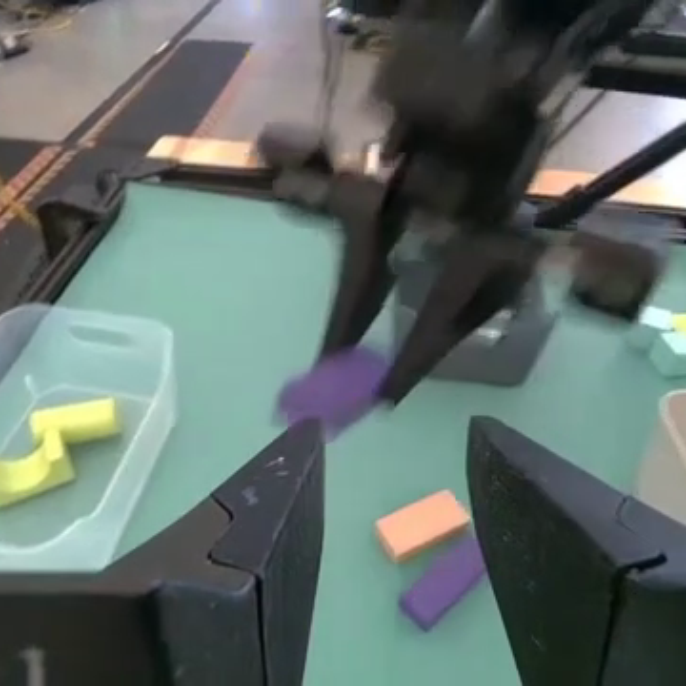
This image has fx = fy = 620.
Reading the camera's view from left to right, is the gripper reached before the salmon-orange bar at (433, 517)?
yes

Suppose a grasp at the current spot misses the purple block at (454, 572). Seen from the camera, which side of the purple block at (454, 572) did the empty grasp land on, right or left?
left

